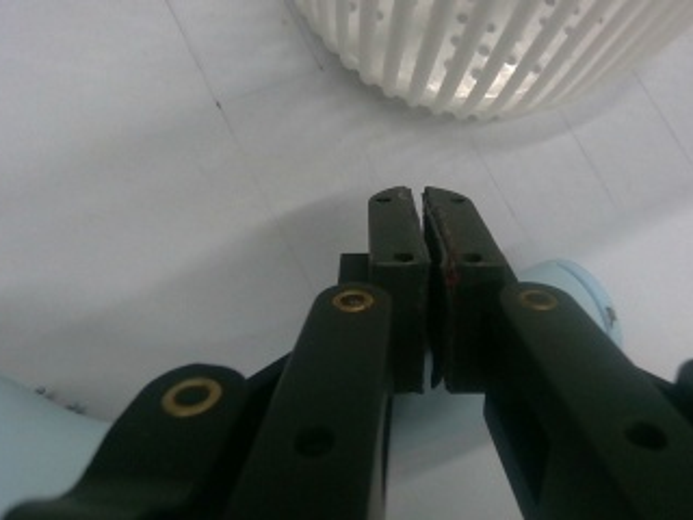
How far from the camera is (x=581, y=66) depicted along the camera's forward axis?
11.1cm

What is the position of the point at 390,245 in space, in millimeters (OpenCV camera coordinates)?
(8, -3, 85)

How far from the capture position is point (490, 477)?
0.117 metres

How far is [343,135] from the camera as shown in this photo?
131 millimetres

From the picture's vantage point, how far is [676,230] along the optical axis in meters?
0.132

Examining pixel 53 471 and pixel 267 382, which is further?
pixel 53 471

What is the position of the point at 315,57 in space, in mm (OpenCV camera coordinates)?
(-9, -58, 135)

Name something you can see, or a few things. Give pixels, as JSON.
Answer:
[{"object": "brush", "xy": [583, 284]}]

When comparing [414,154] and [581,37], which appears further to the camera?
[414,154]

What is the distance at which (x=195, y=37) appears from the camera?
0.441ft

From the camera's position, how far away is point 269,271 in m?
0.124

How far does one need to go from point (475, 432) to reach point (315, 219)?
0.069 metres

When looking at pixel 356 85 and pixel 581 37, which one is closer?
pixel 581 37

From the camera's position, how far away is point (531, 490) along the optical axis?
0.213 ft

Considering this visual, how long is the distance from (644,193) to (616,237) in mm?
17

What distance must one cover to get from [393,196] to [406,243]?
2.1 centimetres

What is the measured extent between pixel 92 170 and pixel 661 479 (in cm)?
13.4

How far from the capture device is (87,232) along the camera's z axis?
0.123m
